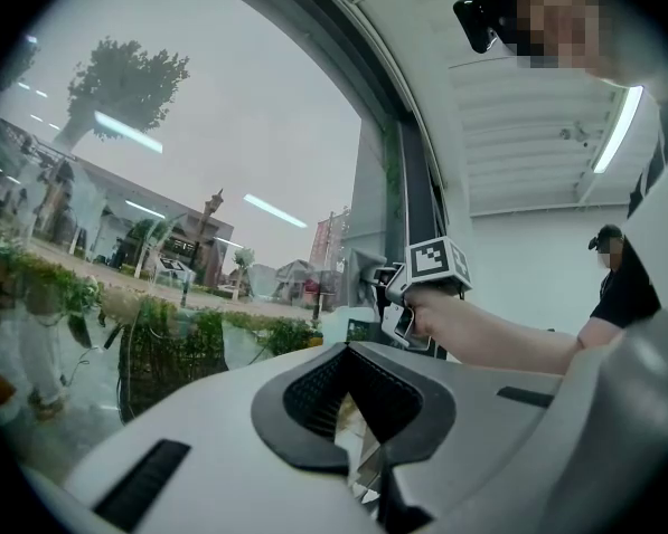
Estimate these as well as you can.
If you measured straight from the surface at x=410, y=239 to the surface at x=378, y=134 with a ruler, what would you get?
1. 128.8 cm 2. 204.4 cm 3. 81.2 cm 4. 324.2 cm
3.
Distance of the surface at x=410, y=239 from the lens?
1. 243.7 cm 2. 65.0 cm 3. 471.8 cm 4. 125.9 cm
2.
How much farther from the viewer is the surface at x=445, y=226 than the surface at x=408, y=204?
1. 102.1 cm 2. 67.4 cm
2.
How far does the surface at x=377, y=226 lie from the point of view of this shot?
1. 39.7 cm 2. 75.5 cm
2.
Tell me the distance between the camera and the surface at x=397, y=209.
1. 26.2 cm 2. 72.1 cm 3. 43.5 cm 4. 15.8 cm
2.
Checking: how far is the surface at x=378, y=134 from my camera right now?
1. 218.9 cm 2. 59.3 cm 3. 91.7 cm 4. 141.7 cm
3.
